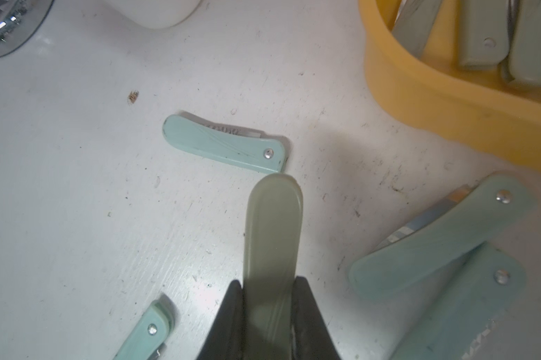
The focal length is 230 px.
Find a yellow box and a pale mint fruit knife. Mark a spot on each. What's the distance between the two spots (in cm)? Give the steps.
Yellow box: pixel (451, 101), depth ≈ 8.9 cm
Pale mint fruit knife: pixel (254, 153), depth ≈ 16.1 cm
Gap in the image plane ≈ 7.4 cm
Depth gap = 16.1 − 8.9 = 7.2 cm
Distance = √(gap in the image plane² + depth gap²) = √(7.4² + 7.2²) = 10.3 cm
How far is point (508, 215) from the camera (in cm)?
12.0
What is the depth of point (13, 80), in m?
0.24
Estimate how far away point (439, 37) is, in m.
0.15
